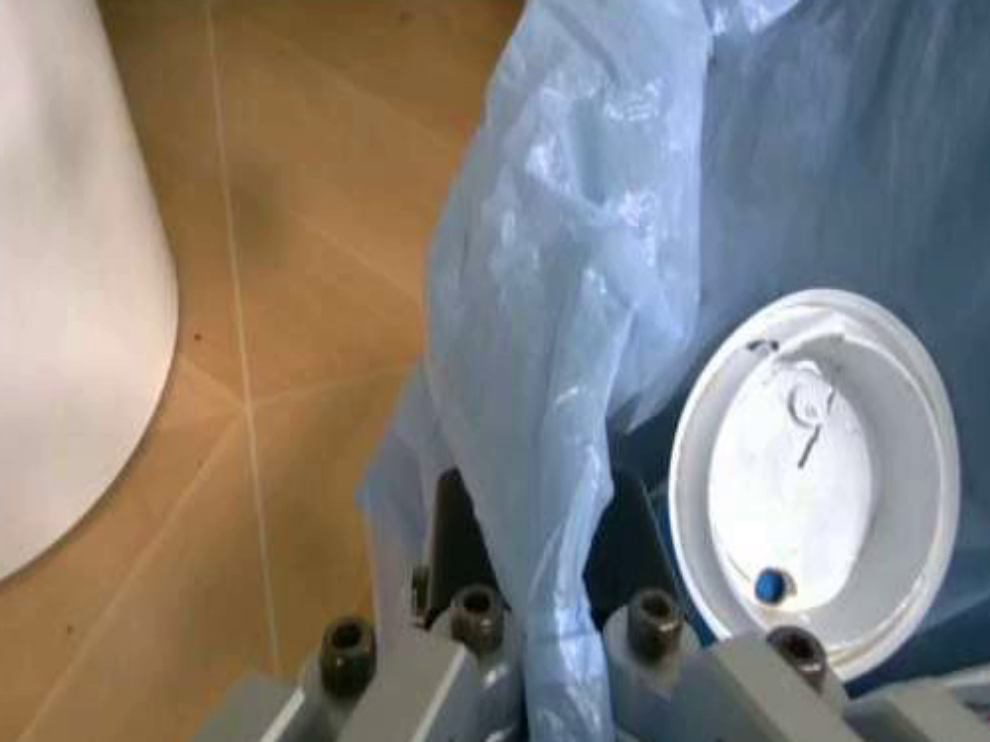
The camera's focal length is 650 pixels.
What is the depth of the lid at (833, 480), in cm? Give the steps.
Actual span: about 8.4 cm
Opposite edges: (679, 428), (955, 522)
Span in pixels = sqrt((955 - 679)^2 + (522 - 428)^2) = 292 px
Depth = focal length * actual span / span in pixels = 650 * 8.4 / 292 = 18.7 cm
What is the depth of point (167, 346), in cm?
49.4
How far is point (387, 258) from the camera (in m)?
0.571
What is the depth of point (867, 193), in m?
0.180
